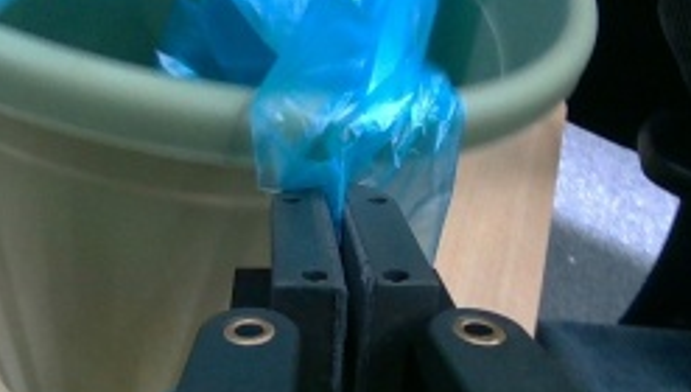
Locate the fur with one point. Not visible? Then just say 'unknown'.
unknown
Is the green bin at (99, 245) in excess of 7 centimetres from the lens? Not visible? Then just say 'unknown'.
yep
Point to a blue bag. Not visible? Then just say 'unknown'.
(351, 133)
